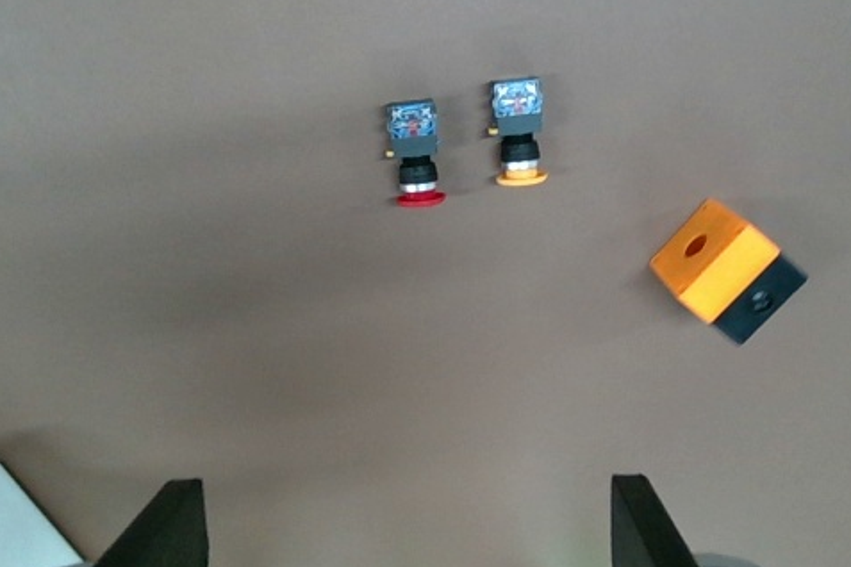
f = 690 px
Prompt: How far from the tips of my gripper is the orange block? Use a full sentence.
Response: Distance from the claw tips to the orange block is estimated at 38.6 centimetres.

